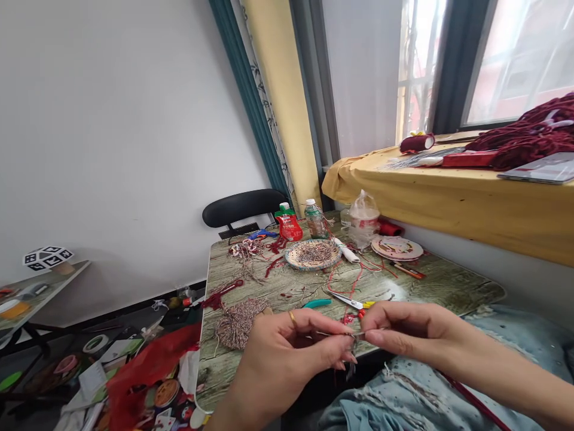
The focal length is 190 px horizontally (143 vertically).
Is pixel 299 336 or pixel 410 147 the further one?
pixel 410 147

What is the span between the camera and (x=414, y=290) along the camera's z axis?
1.586ft

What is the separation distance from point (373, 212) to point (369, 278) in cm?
27.6

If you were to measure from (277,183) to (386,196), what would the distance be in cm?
57.7

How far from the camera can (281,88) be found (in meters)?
0.648

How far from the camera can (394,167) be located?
1.991ft

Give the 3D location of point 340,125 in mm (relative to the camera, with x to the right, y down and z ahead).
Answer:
(200, -451, 725)

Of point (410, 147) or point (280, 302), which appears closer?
point (280, 302)

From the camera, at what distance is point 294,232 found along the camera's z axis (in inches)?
30.36

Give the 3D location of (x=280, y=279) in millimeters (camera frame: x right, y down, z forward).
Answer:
(-21, 264, 585)

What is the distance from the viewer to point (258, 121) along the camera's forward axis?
85.4cm

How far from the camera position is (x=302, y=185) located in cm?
88.5

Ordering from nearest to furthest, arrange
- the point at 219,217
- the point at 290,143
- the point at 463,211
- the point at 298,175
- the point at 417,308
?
1. the point at 417,308
2. the point at 463,211
3. the point at 290,143
4. the point at 298,175
5. the point at 219,217

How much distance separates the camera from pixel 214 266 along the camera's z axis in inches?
27.88

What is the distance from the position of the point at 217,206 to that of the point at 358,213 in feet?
2.196

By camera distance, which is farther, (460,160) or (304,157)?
(304,157)

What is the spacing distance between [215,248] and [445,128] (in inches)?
52.50

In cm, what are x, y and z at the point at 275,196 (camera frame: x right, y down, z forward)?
(-6.4, -14.2, 105.4)

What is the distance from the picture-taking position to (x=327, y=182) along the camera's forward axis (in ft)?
2.742

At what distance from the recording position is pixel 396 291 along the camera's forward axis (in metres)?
0.486

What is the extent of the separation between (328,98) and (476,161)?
1.746 feet

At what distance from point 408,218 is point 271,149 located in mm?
696

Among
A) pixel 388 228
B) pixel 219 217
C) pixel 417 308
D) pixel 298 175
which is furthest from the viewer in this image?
pixel 219 217
